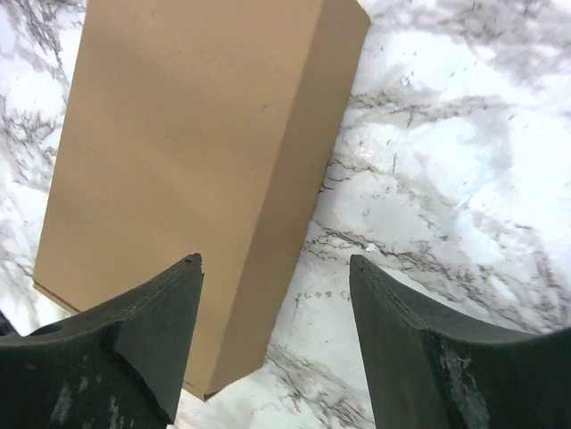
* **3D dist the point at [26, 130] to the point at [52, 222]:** 0.18 m
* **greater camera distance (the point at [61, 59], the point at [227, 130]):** the point at [61, 59]
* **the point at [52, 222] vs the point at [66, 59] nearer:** the point at [52, 222]
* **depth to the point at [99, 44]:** 0.24 m
